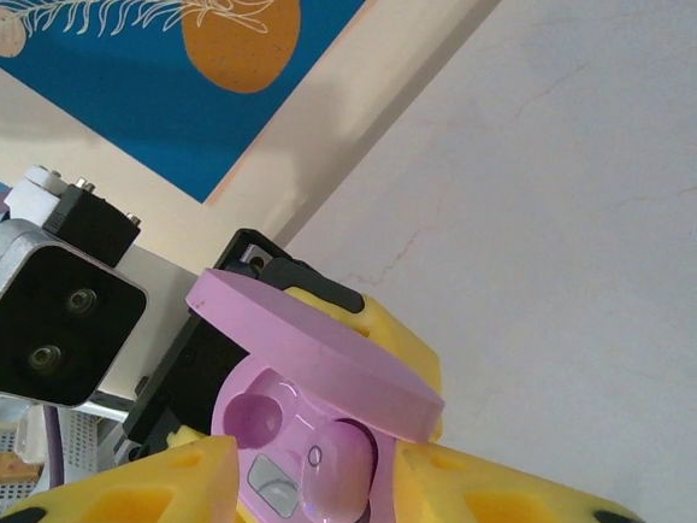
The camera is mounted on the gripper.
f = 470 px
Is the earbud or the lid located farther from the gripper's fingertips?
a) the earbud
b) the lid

b

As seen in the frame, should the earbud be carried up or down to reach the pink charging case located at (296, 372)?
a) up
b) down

a

